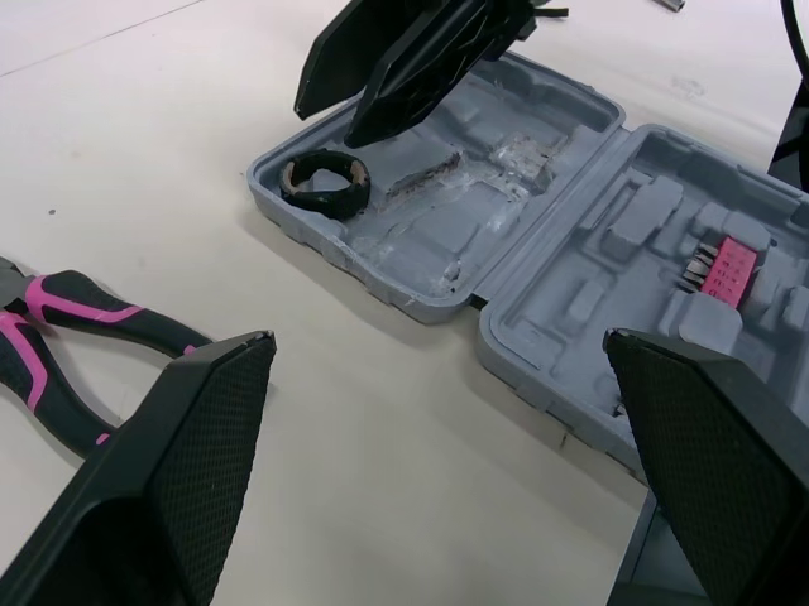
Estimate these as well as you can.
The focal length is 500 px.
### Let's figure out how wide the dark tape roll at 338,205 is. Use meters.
0.043 m

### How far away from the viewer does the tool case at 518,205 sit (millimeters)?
255 mm

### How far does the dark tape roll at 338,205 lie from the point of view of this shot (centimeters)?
22.5 cm

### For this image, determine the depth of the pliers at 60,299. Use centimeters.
18.2 cm

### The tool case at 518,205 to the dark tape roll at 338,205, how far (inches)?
3.7 in

